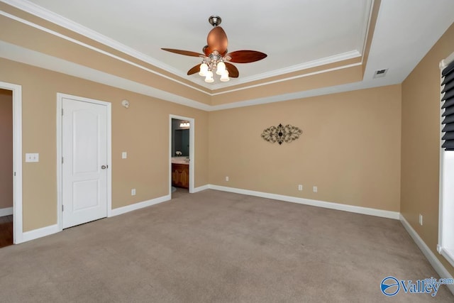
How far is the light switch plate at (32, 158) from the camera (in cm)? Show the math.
Opposite edges: (25, 157), (39, 157)
Real size ~ 19.7 cm
Apparent size = 39 - 25 = 14 px
Focal length ~ 190 px
Distance from the camera = focal length * real size / apparent size = 190 * 19.7 / 14 = 267.4 cm
